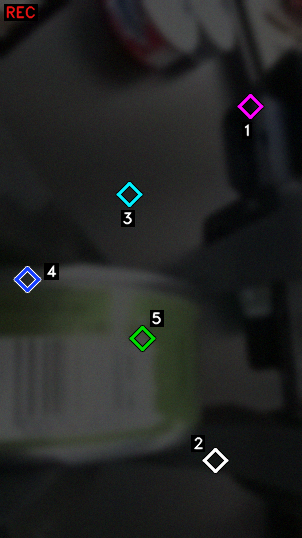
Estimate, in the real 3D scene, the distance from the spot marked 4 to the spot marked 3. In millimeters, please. about 270 millimetres
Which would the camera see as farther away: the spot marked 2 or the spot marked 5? the spot marked 2
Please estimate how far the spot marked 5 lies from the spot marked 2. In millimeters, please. about 63 millimetres
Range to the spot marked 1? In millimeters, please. about 171 millimetres
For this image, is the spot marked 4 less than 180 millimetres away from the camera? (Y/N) Y
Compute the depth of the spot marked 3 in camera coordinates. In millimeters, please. about 346 millimetres
